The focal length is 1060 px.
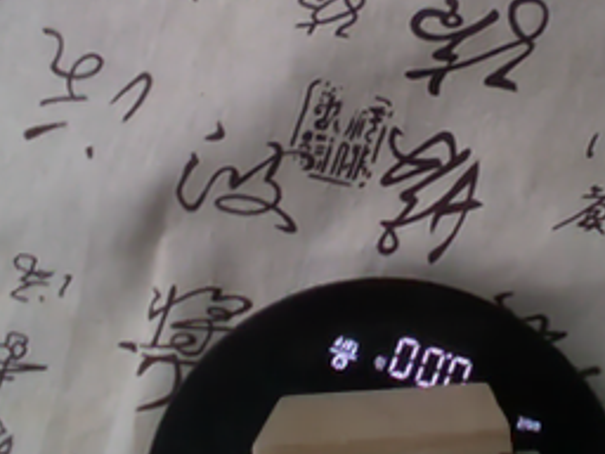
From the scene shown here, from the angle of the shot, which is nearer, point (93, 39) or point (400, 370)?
point (400, 370)

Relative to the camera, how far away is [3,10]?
0.34 m

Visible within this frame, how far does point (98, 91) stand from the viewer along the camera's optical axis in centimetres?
33.9

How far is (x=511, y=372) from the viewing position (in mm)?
313

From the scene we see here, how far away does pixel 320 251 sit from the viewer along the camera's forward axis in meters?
0.34

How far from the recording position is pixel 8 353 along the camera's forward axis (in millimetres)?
357

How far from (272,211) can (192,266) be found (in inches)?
1.21

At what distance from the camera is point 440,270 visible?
0.33 metres

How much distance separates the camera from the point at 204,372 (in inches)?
12.83

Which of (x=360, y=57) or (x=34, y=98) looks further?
(x=34, y=98)

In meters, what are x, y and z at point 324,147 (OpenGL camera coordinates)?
(0.007, 0.025, -0.330)

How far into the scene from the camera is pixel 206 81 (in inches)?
13.05

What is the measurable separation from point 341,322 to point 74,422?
0.10 meters

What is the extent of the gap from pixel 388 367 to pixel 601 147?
3.69 inches

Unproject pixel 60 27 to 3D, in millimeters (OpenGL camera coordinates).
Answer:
(-76, 63, -341)

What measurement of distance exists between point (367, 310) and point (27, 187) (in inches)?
4.55
